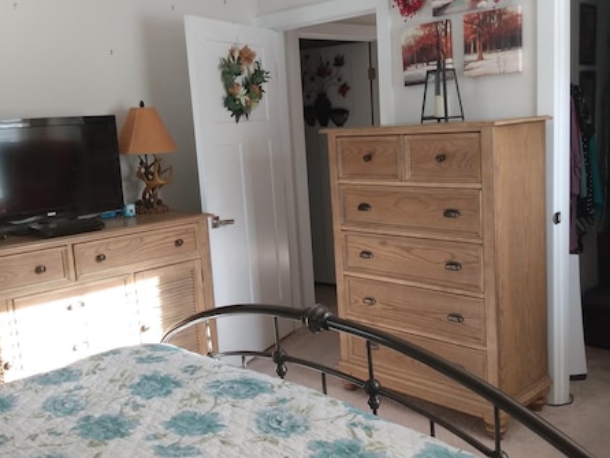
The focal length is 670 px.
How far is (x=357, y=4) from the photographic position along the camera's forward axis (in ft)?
12.0

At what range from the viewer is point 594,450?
274cm

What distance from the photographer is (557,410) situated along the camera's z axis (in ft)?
10.3

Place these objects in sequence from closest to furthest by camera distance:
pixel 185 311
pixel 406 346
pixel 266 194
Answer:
pixel 406 346 < pixel 185 311 < pixel 266 194

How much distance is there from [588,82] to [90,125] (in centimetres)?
287

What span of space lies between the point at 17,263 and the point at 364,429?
6.44ft

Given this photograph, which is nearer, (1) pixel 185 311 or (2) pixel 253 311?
(2) pixel 253 311

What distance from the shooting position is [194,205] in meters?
4.12

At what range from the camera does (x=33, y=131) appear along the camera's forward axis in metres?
3.09

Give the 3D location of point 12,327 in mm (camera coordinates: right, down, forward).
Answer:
(-1250, 422, 2878)

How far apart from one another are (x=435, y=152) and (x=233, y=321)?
5.50ft

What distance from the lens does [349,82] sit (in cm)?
526

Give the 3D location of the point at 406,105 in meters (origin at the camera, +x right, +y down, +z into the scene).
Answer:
(0.54, -0.65, 3.51)

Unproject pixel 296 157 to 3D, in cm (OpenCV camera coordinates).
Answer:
(-6, -47, 443)

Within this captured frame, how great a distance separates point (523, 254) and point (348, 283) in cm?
86

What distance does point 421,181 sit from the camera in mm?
2909

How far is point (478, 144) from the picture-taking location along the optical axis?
8.84 feet

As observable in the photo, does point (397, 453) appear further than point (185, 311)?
No

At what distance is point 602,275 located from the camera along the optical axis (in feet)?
13.4

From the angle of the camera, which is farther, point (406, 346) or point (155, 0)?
point (155, 0)

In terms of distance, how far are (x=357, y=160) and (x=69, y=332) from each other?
1.55 metres

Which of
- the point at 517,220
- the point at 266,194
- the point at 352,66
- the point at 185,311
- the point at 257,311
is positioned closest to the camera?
the point at 257,311

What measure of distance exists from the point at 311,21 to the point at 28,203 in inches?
75.7
